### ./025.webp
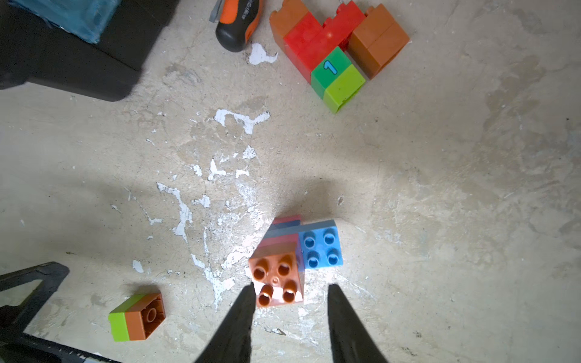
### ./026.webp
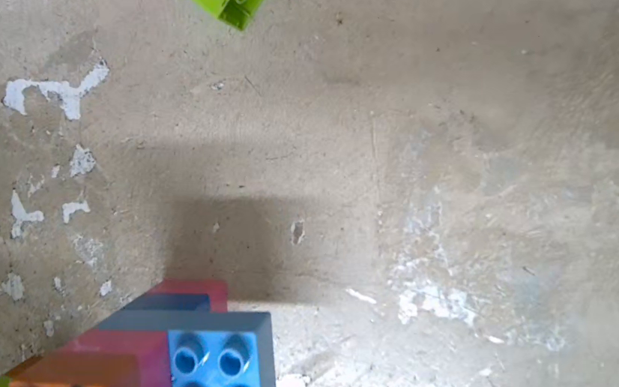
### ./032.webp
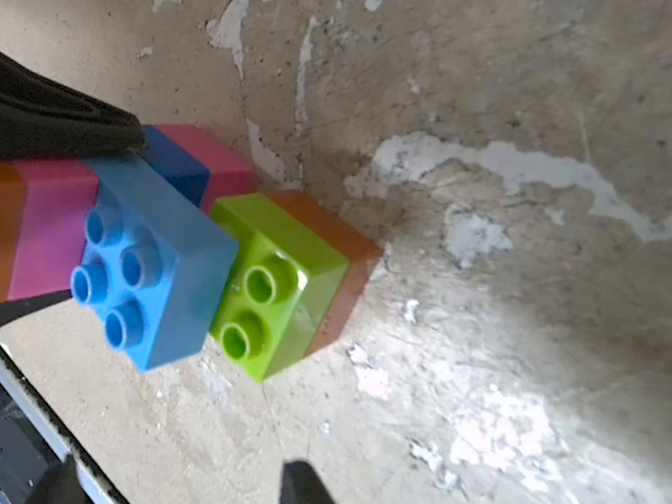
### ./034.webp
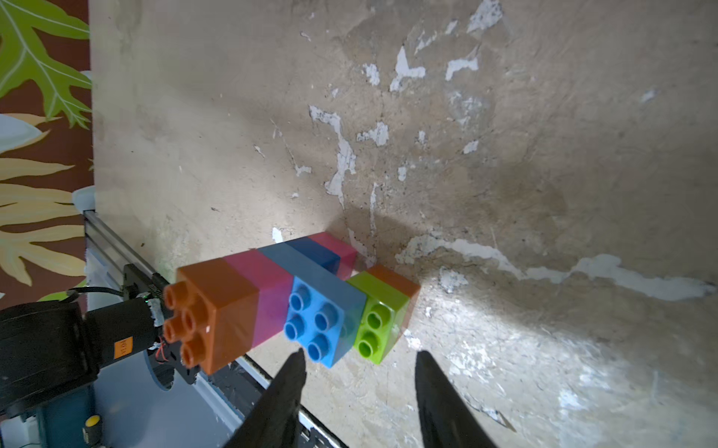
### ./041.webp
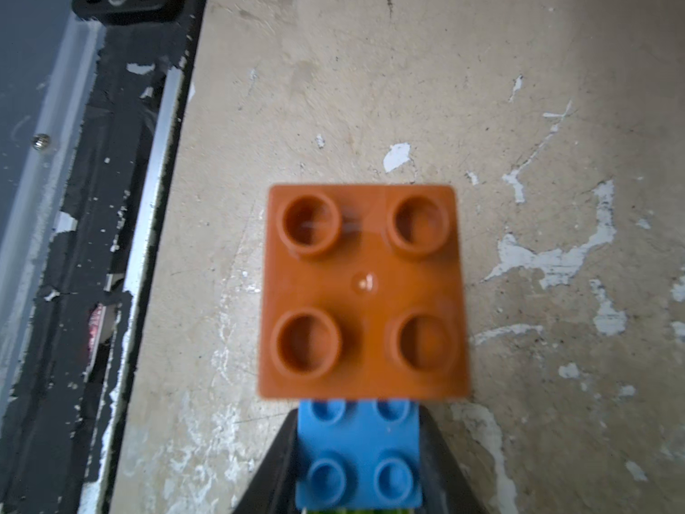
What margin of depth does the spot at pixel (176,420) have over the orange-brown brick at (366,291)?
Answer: about 84 mm
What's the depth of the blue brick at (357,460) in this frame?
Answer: about 76 mm
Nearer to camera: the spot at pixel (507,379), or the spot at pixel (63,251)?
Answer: the spot at pixel (507,379)
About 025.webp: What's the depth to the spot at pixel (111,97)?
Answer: about 217 mm
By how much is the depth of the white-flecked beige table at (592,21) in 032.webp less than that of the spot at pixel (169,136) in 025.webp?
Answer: 96 mm
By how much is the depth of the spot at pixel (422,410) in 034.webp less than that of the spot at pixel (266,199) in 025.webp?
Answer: 142 mm
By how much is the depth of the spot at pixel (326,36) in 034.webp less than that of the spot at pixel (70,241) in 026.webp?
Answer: 74 mm
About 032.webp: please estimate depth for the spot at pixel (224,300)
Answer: about 142 mm
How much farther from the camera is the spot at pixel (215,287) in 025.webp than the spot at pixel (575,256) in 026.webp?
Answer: 37 mm
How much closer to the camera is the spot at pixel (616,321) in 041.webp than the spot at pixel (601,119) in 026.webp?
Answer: 70 mm
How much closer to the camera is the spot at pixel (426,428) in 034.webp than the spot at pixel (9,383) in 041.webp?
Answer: 80 mm
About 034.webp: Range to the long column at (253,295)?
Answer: about 108 mm
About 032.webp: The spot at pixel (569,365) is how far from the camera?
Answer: about 152 mm
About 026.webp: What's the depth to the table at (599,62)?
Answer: about 195 mm
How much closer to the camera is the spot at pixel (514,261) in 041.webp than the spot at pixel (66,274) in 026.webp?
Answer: 109 mm
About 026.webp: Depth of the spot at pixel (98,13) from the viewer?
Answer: about 228 mm
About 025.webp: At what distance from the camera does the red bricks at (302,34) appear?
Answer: about 181 mm
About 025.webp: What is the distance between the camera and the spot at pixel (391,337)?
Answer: about 227 mm
